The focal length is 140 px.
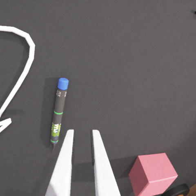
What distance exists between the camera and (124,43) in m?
0.112

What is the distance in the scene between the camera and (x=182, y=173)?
9.17 inches

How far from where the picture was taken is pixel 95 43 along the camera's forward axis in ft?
0.359

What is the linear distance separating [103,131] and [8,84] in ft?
0.349

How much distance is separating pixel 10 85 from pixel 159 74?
139 millimetres

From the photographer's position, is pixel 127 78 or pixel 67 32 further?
pixel 127 78

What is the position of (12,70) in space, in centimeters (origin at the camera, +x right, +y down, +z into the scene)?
(-7.5, -2.4, 10.9)

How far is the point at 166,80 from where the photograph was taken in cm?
13.3

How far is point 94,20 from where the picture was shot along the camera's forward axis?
3.97 inches

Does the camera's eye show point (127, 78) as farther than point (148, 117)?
No

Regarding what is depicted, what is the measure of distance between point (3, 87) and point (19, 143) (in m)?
0.071

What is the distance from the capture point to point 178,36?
0.373ft

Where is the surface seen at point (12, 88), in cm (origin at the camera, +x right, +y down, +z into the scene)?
(-7.8, -0.9, 11.6)

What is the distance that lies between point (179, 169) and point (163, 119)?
15.3 cm

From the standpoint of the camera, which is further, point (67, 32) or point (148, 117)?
point (148, 117)

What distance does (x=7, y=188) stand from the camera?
0.633 ft

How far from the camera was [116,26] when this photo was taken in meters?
0.105
